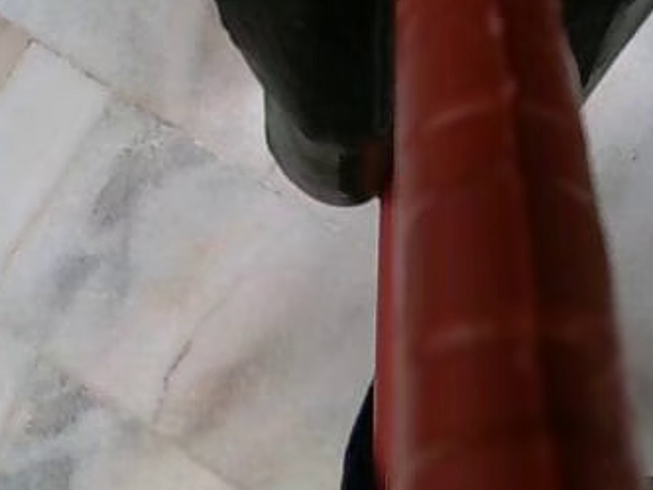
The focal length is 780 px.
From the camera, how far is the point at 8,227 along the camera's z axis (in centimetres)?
80.6

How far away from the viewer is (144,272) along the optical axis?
0.76m

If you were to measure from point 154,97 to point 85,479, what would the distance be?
38.3cm

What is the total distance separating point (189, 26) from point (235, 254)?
0.701 ft

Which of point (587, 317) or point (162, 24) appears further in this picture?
point (162, 24)

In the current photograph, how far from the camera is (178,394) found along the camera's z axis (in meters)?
0.75

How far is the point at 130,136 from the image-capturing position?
75.3 cm

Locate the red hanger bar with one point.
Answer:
(502,416)

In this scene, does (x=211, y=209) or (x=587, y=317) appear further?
(x=211, y=209)

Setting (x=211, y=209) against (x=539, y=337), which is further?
(x=211, y=209)

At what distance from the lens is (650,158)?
0.60m

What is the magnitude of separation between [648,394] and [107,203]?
51.4 centimetres

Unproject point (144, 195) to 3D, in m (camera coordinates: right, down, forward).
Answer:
(-0.171, -0.047, 0.751)

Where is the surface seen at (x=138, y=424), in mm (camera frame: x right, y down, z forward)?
(-181, 173, 764)

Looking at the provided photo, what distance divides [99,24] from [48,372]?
1.140 ft

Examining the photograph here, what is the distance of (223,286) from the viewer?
2.386 feet

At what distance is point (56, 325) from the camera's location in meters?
0.79

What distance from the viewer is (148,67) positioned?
74.4 centimetres
